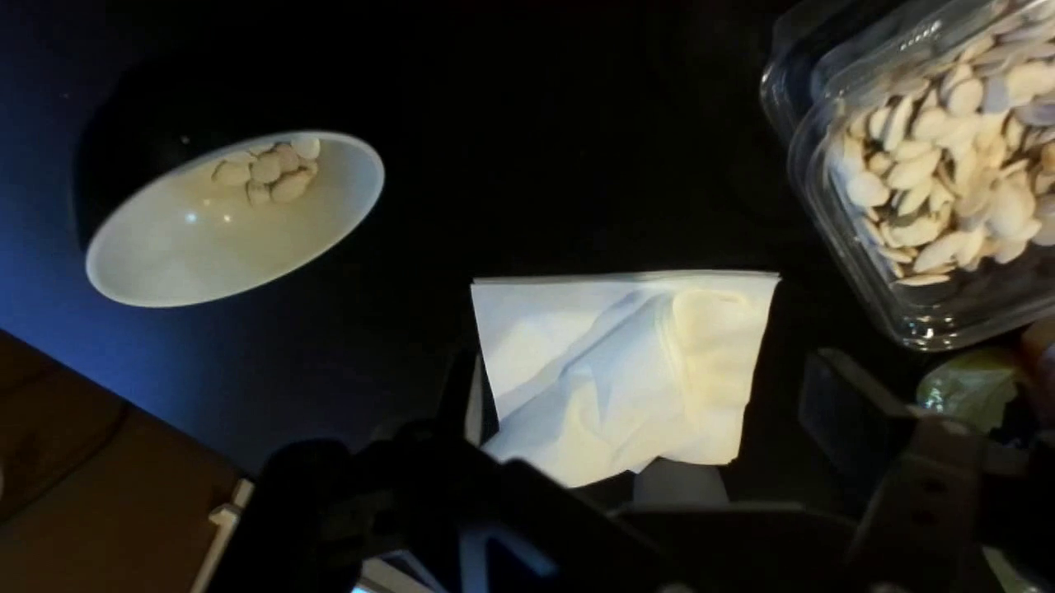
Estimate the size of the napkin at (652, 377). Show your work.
True size ≈ 17.2 cm
Opposite edges: (490, 384), (753, 373)
Size in pixels = √((753 - 490)² + (384 - 373)²) = 263 px
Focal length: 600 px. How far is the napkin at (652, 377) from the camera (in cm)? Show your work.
Distance from the camera = focal length × true size / size in pixels = 600 × 17.2 / 263 = 39.2 cm
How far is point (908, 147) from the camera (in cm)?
23.0
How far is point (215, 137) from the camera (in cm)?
23.9
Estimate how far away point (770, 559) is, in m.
0.09
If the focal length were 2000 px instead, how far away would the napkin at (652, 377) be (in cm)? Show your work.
Distance from the camera = focal length × true size / size in pixels = 2000 × 17.2 / 263 = 130.8 cm
